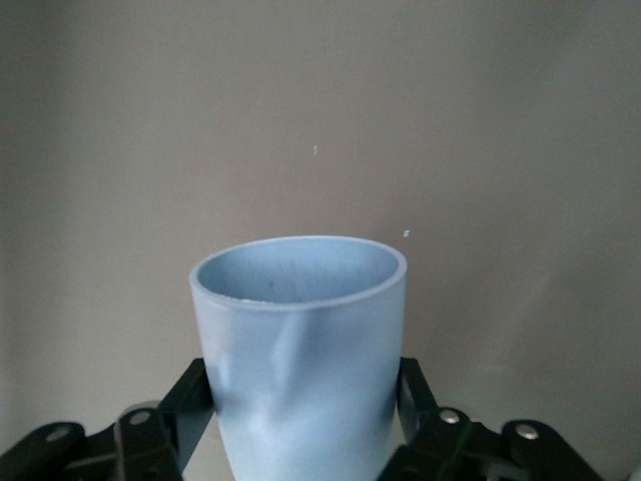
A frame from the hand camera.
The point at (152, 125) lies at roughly 45.2 cm from the camera.
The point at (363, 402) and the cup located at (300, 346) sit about 3.3 cm from each other.
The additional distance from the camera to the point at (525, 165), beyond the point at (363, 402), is 31.8 cm.
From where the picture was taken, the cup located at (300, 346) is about 10.7 cm away.
